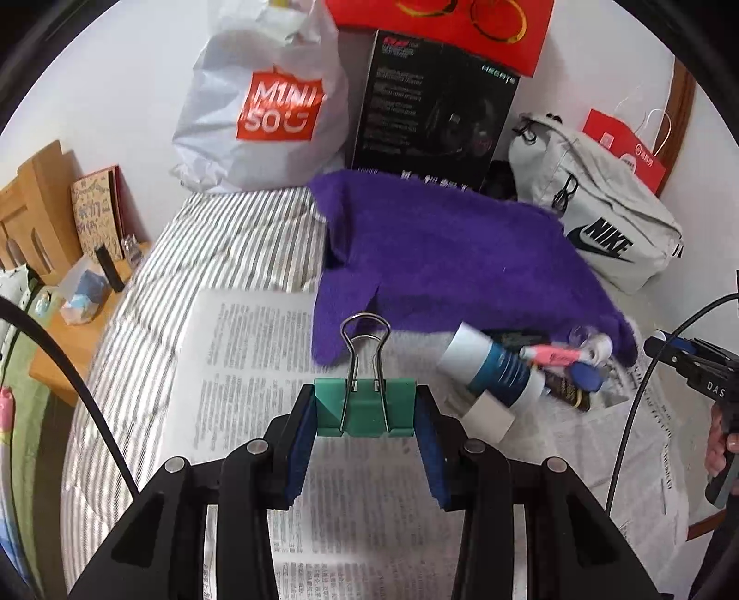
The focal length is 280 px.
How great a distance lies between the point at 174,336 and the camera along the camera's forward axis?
0.590 ft

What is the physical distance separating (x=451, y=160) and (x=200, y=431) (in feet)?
1.446

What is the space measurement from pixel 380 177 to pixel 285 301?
208mm

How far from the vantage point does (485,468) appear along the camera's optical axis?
0.209 feet

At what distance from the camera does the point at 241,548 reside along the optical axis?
0.130 feet

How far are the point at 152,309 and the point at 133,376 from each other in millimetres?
64

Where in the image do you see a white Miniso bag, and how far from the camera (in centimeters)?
(268, 106), 22.5 centimeters

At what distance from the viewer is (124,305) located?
0.613 feet

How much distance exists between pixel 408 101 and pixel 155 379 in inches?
16.17

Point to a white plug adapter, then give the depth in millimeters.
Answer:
(490, 413), 155 millimeters

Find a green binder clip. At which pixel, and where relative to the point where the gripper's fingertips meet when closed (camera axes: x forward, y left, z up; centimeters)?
(365, 409), offset (-2.2, 0.0, 0.0)

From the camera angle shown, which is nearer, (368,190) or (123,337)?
(123,337)

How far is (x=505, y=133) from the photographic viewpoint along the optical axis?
39.4 centimetres

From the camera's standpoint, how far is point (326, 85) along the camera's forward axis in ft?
0.704

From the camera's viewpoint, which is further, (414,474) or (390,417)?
(414,474)

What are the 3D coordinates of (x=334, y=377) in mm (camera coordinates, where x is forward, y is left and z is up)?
(183, 20, -37)

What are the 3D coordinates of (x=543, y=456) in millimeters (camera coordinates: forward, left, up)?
(161, -131, -100)

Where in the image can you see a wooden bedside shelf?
(66, 347)

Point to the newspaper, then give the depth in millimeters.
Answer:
(259, 360), 180 millimeters

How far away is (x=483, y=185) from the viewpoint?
0.444 meters

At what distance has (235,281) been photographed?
22.6cm

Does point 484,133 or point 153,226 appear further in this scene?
point 153,226
